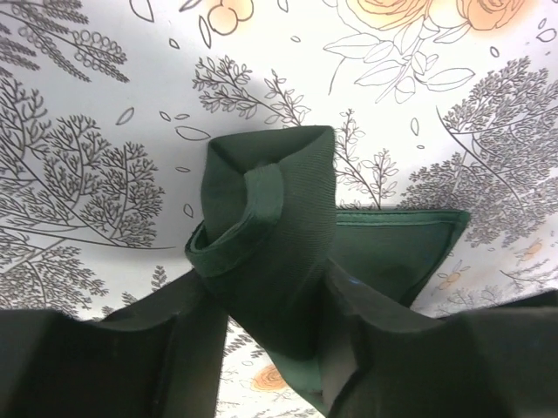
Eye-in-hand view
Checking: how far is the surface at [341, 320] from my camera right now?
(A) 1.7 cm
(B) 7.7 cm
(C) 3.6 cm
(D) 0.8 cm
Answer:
(B) 7.7 cm
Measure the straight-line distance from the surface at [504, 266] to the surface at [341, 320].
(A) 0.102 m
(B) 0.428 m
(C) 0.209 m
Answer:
(C) 0.209 m
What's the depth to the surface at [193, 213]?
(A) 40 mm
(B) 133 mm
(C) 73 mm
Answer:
(B) 133 mm
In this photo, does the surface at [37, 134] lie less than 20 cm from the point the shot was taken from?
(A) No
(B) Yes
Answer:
(B) Yes
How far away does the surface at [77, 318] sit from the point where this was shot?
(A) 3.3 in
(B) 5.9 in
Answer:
(B) 5.9 in
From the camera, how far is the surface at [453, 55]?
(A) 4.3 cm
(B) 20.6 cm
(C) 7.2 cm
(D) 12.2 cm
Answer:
(D) 12.2 cm
